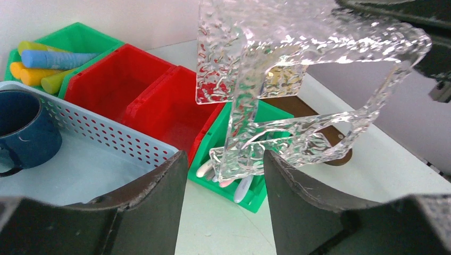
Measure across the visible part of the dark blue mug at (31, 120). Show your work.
Real size ~ 10.8 cm
Opposite edges: (31, 93), (31, 167)
Size in the image = 167 - 93 = 74 px
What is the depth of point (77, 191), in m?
0.33
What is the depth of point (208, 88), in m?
0.17
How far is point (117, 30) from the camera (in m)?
0.53
